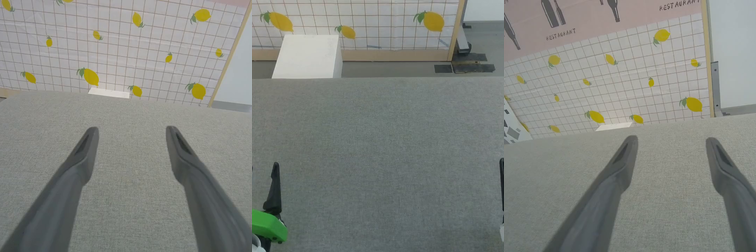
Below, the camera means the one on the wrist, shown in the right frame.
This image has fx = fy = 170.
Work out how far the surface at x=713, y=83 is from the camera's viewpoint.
It's roughly 923 mm from the lens.
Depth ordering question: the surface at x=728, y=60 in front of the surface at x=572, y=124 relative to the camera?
Yes
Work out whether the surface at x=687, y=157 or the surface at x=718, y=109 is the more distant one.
The surface at x=718, y=109 is the farther one.
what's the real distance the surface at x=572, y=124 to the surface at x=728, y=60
Just about 1036 mm.
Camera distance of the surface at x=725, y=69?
Around 901 mm.
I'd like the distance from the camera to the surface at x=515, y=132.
1424 mm from the camera.
